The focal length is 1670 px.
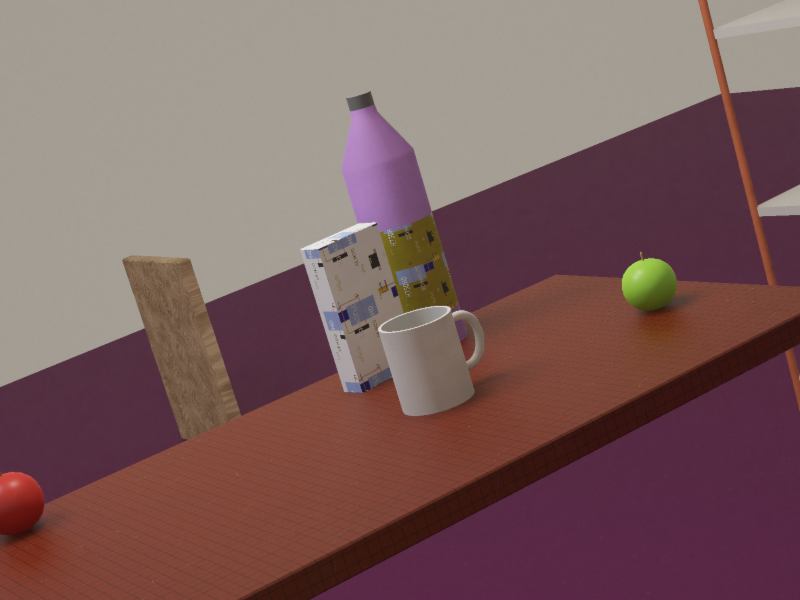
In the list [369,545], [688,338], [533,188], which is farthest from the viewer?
[533,188]

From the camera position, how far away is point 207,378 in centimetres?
439.6

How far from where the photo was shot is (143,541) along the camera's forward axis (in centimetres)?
159.3

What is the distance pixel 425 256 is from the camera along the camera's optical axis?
193.9cm

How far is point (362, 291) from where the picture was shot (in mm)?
1876

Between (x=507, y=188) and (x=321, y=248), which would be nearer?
(x=321, y=248)

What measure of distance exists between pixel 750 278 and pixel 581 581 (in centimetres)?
183.9

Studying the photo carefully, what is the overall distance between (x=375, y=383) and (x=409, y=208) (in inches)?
8.18

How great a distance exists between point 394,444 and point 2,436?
155.88 inches

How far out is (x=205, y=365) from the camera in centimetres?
437.4

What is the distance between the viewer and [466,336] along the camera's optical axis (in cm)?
198.5

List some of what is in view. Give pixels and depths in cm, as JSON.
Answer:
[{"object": "bottle", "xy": [396, 208], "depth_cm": 192.0}, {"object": "box", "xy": [354, 302], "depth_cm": 186.9}]

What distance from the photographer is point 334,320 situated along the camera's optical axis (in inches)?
73.39

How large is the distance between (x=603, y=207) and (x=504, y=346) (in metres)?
4.317

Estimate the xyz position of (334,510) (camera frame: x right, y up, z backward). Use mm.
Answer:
(-60, -192, -1521)

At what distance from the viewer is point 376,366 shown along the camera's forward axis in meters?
1.888

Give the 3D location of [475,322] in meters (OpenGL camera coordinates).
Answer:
(0.080, -0.024, -1.774)

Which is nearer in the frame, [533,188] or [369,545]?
[369,545]
